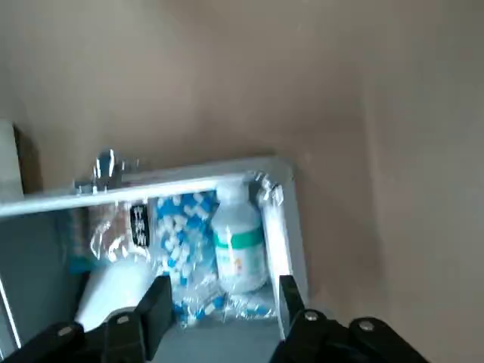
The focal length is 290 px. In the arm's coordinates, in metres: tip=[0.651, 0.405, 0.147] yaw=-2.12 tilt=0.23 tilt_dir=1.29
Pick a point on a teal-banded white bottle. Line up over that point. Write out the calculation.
Teal-banded white bottle: at (236, 221)
Spot straight below the gripper: (259, 226)
Offset right in the picture ≈ -0.018 m
Offset up in the picture ≈ 0.005 m
Picture right, in the arm's axes = (cos(yaw), sin(yaw)) = (cos(-2.12), sin(-2.12)) = (-0.522, -0.853)
Picture up, in the arm's axes = (-sin(yaw), cos(yaw)) = (0.853, -0.522)
Move = offset right · picture right + offset up · picture up = -0.018 · (-0.522, -0.853) + 0.005 · (0.853, -0.522) = (0.014, 0.013) m
New position = tip + move = (0.651, 0.405) + (0.014, 0.013) = (0.665, 0.418) m
Distance to move = √(0.014² + 0.013²) = 0.019 m
Already lined up (within 0.02 m)? 0.019 < 0.02, so yes
